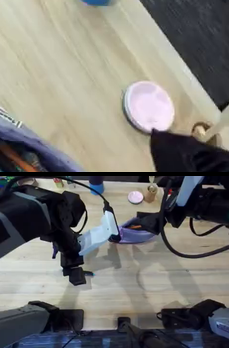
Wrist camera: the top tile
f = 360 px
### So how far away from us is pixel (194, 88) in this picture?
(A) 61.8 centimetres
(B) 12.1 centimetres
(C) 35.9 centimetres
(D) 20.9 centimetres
(A) 61.8 centimetres

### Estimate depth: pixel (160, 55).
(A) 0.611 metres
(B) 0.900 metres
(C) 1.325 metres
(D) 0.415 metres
(A) 0.611 metres

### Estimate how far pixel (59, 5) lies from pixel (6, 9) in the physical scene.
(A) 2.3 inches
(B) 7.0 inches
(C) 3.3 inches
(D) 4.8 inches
(C) 3.3 inches

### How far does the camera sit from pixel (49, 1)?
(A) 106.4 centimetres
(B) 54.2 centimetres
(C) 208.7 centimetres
(B) 54.2 centimetres

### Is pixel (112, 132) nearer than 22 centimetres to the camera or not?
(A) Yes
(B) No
(B) No

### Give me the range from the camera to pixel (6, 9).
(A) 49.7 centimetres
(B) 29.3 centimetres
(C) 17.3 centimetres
(A) 49.7 centimetres

